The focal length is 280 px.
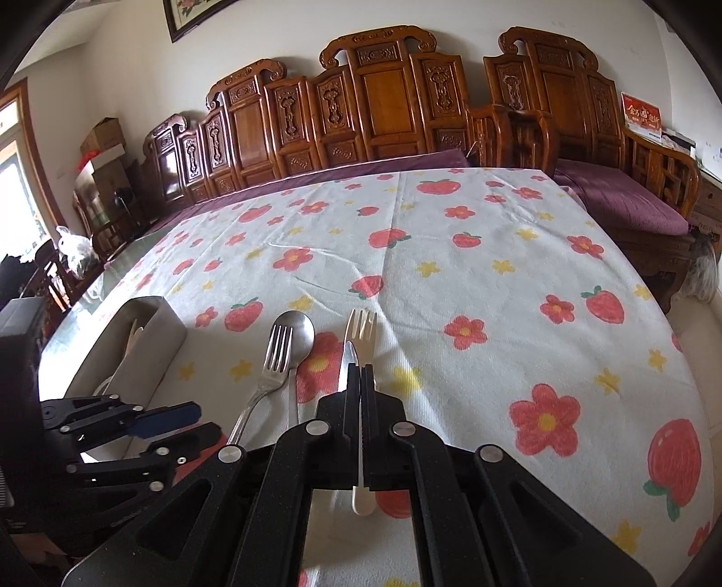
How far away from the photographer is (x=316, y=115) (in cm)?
103.7

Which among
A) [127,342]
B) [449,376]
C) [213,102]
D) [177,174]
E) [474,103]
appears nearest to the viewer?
[449,376]

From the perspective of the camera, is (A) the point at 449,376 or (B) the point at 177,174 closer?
(A) the point at 449,376

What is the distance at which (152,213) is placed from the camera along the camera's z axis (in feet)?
4.999

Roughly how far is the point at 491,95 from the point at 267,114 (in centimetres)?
103.3

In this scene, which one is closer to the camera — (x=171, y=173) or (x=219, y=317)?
(x=219, y=317)

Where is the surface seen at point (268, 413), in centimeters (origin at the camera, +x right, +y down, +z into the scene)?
(-7.0, 8.4, 19.5)

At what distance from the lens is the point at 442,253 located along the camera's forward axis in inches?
11.72

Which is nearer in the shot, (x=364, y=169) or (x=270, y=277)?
(x=270, y=277)

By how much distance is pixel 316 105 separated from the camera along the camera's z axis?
101.6 centimetres

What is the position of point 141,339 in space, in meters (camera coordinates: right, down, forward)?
(-0.223, 0.035, 0.218)

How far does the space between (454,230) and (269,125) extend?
1231 mm

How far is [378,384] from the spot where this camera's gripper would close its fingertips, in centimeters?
7.0

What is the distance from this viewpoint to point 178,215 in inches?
53.25

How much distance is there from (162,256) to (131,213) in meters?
1.420

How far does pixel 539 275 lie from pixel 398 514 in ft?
0.814

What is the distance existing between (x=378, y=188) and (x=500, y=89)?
3.022 feet

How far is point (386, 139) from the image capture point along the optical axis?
3.404 feet

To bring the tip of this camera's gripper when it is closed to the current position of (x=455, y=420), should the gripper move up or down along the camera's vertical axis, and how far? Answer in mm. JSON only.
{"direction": "down", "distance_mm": 39}

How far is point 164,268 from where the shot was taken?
18.64 inches

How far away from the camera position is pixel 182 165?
130.9cm

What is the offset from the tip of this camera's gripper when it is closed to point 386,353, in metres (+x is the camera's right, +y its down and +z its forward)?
(0.020, 0.002, 0.086)

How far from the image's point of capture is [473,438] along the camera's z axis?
0.492ft

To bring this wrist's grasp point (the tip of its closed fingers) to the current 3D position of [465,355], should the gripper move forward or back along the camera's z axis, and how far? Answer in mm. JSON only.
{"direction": "forward", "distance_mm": 68}

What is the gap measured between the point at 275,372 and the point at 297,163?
1.225 meters

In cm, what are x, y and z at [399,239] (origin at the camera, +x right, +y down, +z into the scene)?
(4.9, -8.1, 33.6)

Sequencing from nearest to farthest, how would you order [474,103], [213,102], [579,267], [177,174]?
1. [579,267]
2. [474,103]
3. [213,102]
4. [177,174]
